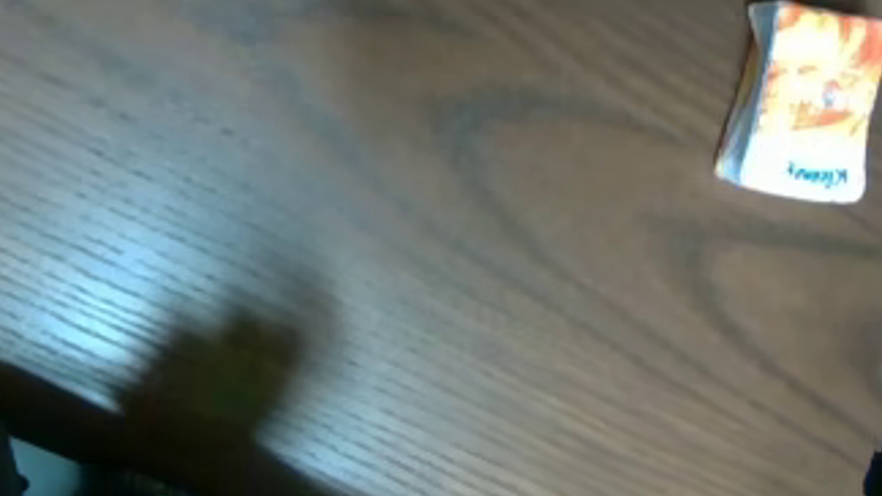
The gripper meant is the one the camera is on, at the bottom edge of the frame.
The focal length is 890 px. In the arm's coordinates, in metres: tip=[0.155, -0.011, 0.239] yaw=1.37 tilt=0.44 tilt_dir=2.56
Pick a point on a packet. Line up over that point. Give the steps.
Packet: pixel (820, 53)
Where the gripper would land: (322, 212)
Offset right in the picture ≈ 0.185 m
Offset up in the picture ≈ 0.063 m
Picture right, in the arm's axes = (cos(yaw), sin(yaw)) = (cos(1.37), sin(1.37)) = (0.199, 0.980)
Picture up, in the arm's axes = (-sin(yaw), cos(yaw)) = (-0.980, 0.199)
Move = offset right × picture right + offset up × picture up = 0.185 × (0.199, 0.980) + 0.063 × (-0.980, 0.199) = (-0.025, 0.194) m
Target = tip + move = (0.155, -0.011) + (-0.025, 0.194) = (0.130, 0.183) m
Length of the move = √((-0.025)² + 0.194²) = 0.196 m
Lined up already (within 0.02 m)? 0.196 ≥ 0.02, so no
